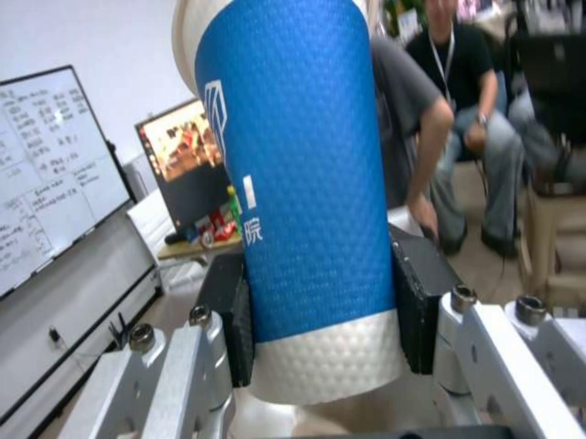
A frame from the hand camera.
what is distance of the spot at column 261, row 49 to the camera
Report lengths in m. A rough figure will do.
Looks like 0.09 m.
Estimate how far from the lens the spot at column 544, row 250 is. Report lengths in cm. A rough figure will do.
About 137 cm.
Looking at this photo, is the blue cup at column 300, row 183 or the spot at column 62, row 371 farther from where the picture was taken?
The spot at column 62, row 371 is the farther one.
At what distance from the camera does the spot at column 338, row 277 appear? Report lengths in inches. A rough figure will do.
4 in, roughly.
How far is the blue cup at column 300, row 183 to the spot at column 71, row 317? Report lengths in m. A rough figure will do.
Close to 2.85 m.
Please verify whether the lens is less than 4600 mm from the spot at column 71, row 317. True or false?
True.
